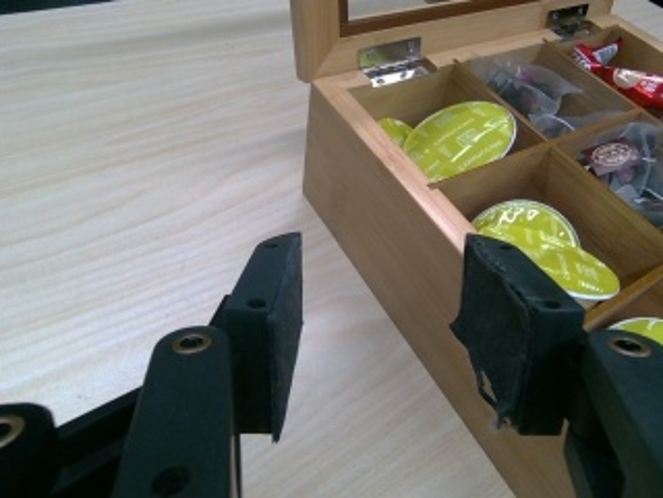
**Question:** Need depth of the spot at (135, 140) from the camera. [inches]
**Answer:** 11.0

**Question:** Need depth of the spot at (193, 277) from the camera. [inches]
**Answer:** 8.8

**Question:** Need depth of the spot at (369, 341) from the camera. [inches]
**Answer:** 8.3

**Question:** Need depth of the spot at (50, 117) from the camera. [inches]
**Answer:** 11.2

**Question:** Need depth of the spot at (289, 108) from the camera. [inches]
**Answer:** 12.4

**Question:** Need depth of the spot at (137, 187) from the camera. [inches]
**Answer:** 10.1

